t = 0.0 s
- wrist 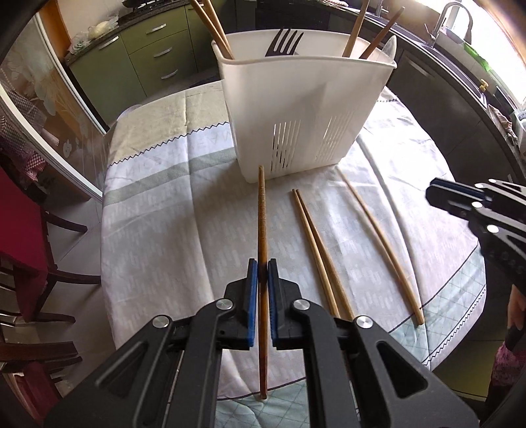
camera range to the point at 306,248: 214 millimeters
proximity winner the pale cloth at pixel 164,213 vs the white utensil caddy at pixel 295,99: The white utensil caddy
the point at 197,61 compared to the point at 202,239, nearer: The point at 202,239
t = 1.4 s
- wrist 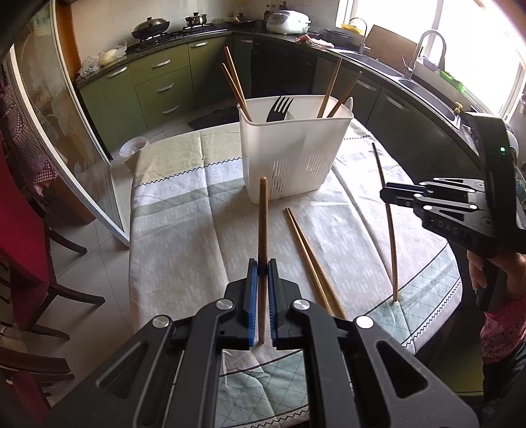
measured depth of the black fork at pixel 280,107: 246 millimeters
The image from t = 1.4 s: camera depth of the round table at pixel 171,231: 302 millimeters
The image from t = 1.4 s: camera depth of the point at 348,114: 229 millimeters
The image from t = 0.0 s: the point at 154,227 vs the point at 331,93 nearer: The point at 331,93
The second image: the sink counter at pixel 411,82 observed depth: 749 millimeters
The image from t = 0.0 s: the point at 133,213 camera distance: 228 millimeters
